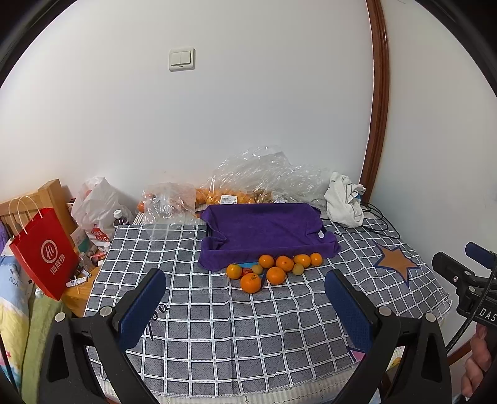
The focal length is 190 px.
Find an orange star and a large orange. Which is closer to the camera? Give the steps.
Orange star: pixel (394, 260), depth ≈ 43.2 cm
Large orange: pixel (275, 275), depth ≈ 38.7 cm
Compare the depths: 38.7 < 43.2
Closer: large orange
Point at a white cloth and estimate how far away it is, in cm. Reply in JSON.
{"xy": [344, 209], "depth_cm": 55.7}
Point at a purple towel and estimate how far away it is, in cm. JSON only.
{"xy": [245, 232], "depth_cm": 53.7}
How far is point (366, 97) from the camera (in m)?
0.59
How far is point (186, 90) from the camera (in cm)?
52.7
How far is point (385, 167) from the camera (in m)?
0.66
